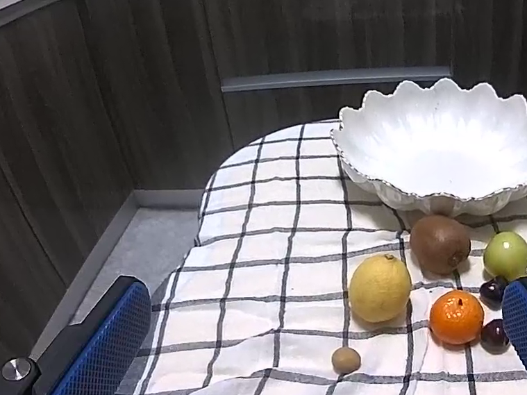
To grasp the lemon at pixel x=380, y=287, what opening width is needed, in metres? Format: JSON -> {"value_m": 0.054}
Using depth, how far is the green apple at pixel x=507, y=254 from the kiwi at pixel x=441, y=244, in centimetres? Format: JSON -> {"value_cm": 6.5}
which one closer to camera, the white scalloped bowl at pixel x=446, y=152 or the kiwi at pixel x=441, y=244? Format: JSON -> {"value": "kiwi"}
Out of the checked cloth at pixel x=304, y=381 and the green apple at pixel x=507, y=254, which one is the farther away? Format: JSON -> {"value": "green apple"}
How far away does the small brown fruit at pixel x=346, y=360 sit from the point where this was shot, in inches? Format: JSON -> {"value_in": 12.4}
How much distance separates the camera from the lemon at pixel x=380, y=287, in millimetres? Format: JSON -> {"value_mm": 338}
